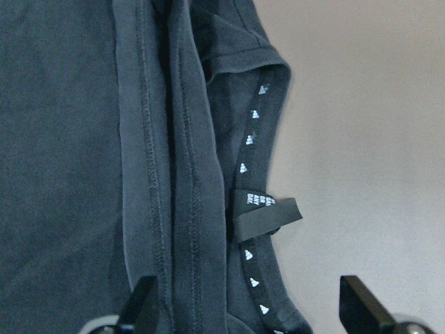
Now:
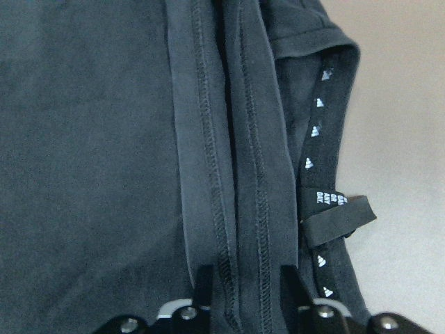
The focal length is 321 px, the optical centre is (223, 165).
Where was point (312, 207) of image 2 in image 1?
[242, 206]
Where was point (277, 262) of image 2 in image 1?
[206, 256]
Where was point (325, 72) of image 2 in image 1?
[262, 86]
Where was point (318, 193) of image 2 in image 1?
[249, 195]
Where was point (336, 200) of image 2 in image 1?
[264, 202]
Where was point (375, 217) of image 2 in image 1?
[301, 217]
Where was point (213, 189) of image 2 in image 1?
[150, 189]
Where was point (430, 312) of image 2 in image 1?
hidden
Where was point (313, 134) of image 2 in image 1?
[247, 142]
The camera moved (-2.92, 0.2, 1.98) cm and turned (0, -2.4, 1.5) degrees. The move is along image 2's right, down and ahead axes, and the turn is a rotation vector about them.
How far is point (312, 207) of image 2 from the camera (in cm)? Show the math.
Match in image 1: (242, 206)
Lens distortion: small
Without the rotation = (242, 206) rotated by (0, 2.4, -1.5) degrees = (257, 205)
Parallax in x = 257 - 312 = -55 px
Pixels from centre = 257 - 223 = 34 px
Depth = (focal length · move right - pixels from centre · move ahead) / parallax = (321 · (-2.92) - 34 · 1.98) / (-55) = (-937.32 - 67.32) / (-55) = -1004.64 / (-55) = 18.3 cm
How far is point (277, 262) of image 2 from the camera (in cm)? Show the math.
Match in image 1: (206, 256)
Lens distortion: small
Without the rotation = (206, 256) rotated by (0, 2.4, -1.5) degrees = (222, 256)
Parallax in x = 222 - 277 = -55 px
Pixels from centre = 222 - 223 = -1 px
Depth = (focal length · move right - pixels from centre · move ahead) / parallax = (321 · (-2.92) - (-1) · 1.98) / (-55) = (-937.32 - (-1.98)) / (-55) = -935.34 / (-55) = 17.0 cm
